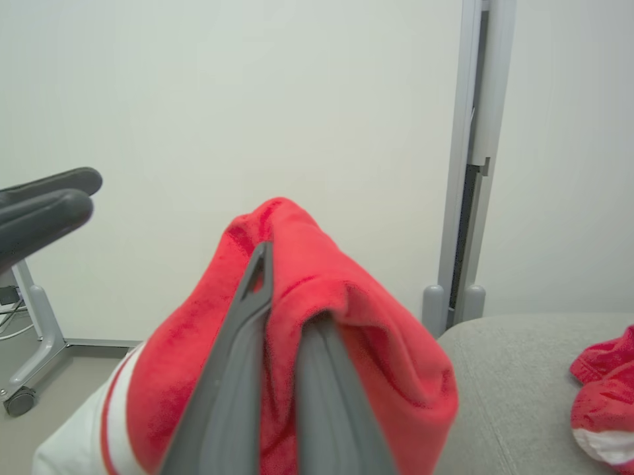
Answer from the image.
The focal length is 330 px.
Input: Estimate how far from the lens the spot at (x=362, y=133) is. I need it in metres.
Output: 0.592 metres
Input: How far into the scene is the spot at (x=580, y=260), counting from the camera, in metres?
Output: 0.672 metres
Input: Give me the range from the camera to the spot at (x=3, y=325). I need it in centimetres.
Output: 97.2 centimetres
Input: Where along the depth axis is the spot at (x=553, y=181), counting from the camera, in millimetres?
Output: 614 millimetres
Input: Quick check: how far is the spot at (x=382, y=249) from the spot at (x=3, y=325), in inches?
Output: 49.8 inches
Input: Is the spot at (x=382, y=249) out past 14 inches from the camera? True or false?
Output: true
